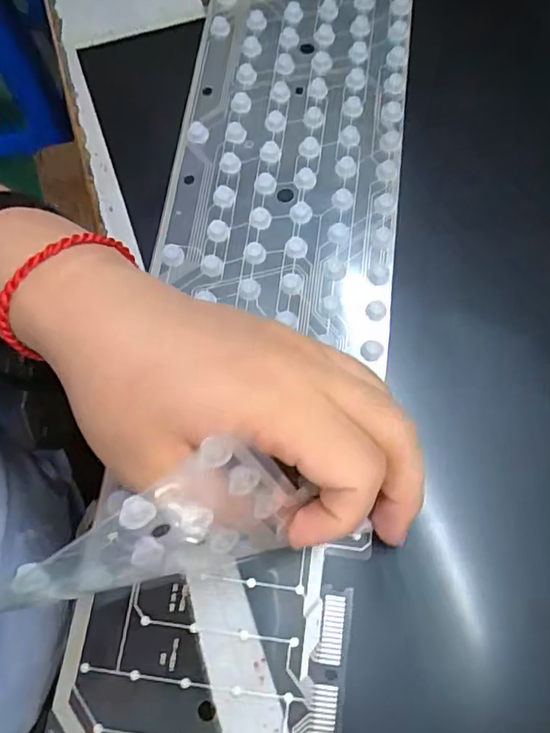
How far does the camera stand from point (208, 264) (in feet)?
0.872

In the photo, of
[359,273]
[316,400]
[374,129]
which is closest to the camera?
[316,400]

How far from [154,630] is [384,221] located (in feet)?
0.687

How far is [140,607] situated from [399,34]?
0.324m

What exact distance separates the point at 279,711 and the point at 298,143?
25.8 cm

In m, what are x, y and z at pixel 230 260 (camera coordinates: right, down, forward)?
(-0.021, -0.050, 0.269)

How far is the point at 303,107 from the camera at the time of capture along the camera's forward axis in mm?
305

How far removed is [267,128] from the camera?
296 millimetres

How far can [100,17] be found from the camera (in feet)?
1.854

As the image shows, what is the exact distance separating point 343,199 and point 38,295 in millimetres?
152

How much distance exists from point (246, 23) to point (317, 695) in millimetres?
334

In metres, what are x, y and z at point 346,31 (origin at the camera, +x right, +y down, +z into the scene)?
(0.040, -0.187, 0.328)

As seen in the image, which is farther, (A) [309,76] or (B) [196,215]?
(A) [309,76]

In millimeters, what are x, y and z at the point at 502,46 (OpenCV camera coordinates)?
(151, -210, 387)

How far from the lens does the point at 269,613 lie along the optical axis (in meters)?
0.207

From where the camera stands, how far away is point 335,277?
10.39 inches

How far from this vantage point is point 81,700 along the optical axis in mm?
193

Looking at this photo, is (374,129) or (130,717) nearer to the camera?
(130,717)

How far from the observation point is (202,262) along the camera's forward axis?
26.6 centimetres

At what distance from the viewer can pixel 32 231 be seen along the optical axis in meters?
0.227

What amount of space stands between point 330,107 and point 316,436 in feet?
0.665

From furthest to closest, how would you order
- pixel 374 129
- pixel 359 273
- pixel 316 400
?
pixel 374 129 > pixel 359 273 > pixel 316 400

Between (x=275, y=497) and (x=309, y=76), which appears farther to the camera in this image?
(x=309, y=76)
